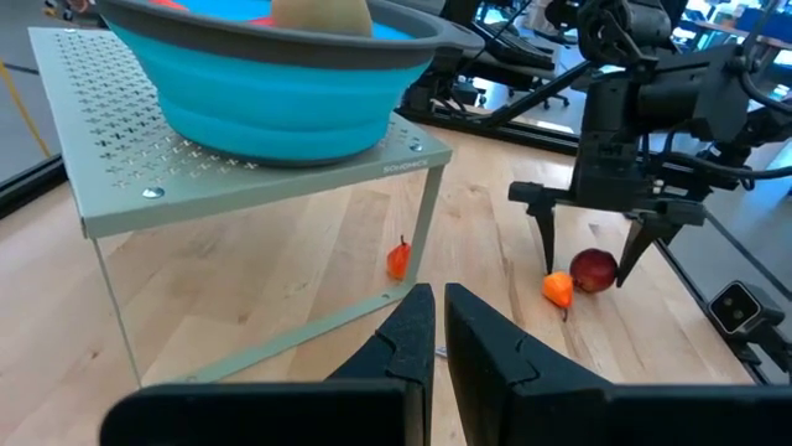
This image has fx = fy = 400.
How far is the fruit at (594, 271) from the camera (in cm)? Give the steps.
Physical span ≈ 4.4 cm
Edge pixels: (594, 249), (594, 291)
Span in the image = 291 − 249 = 42 px
Distance from the camera = focal length × physical span ÷ span in the image = 400 × 4.4 ÷ 42 = 41.9 cm
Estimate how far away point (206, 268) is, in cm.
36.5
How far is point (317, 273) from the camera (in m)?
0.385
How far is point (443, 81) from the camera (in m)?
0.783
